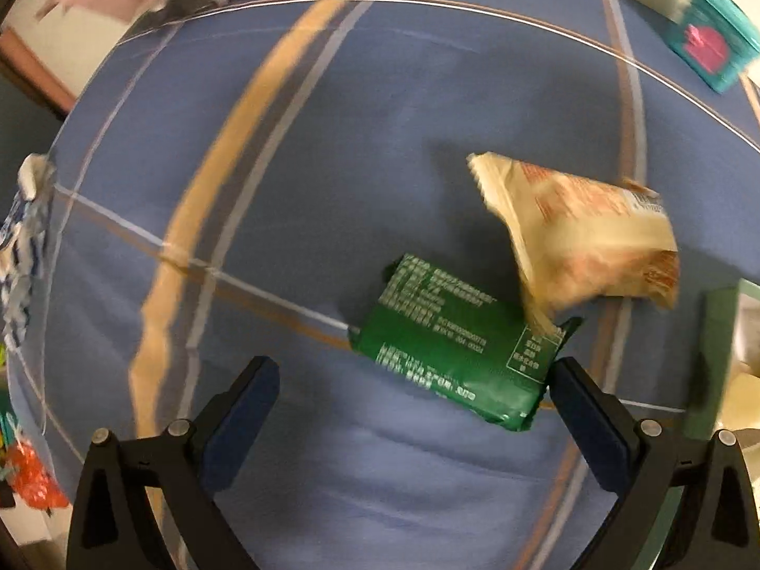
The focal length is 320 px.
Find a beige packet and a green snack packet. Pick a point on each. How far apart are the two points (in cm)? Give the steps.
Beige packet: at (586, 237), depth: about 10.0 cm
Green snack packet: at (467, 346), depth: about 10.7 cm
Gap in the image plane: about 5.6 cm
Depth gap = 10.7 - 10.0 = 0.7 cm
Straight-line distance = sqrt(gap in the image plane^2 + depth gap^2) = sqrt(5.6^2 + 0.7^2) = 5.6 cm
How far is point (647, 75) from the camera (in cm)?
15.5
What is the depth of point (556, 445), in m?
0.117
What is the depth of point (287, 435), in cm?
12.3
